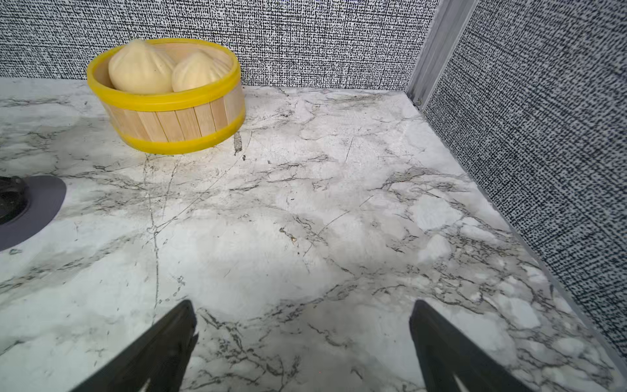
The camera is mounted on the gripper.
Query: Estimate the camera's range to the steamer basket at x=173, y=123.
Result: About 0.236 meters
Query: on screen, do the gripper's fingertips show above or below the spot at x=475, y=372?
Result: Above
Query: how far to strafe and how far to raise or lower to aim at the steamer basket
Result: Left by 0.144 meters and up by 0.042 meters
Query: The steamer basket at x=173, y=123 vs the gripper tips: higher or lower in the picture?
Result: Higher
